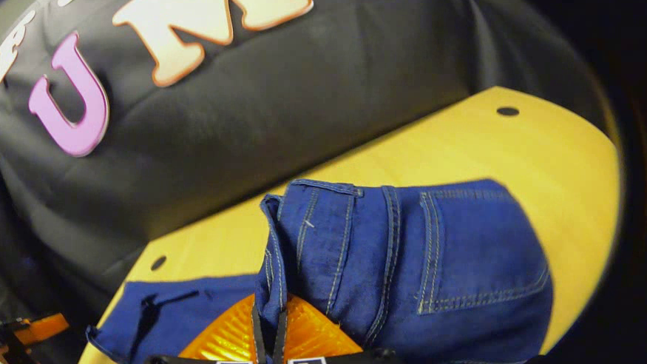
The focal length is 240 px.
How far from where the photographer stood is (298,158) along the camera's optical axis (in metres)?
0.487

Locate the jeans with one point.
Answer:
[422, 267]

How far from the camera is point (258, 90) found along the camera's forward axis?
403 millimetres

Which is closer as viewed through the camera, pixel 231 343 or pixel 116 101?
pixel 231 343

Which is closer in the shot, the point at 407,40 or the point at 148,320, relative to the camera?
the point at 148,320

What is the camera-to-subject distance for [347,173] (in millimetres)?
459

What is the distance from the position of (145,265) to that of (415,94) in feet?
2.590

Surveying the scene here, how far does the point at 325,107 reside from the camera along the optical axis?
0.448 meters

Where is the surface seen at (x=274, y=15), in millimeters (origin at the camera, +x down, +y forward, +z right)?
(-370, 348, -67)

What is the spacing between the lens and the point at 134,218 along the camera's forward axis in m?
0.454

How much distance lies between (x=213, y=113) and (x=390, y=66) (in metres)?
0.380

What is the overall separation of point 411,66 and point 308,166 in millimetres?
350

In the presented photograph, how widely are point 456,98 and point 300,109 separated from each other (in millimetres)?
403

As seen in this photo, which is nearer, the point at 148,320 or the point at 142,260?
the point at 148,320

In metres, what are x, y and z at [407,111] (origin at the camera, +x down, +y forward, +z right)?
(-0.175, 0.487, 0.193)

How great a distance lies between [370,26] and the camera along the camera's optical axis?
39.0 cm

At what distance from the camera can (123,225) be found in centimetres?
45.1

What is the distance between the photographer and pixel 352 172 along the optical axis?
1.491 feet

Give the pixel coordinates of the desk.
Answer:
(562,164)
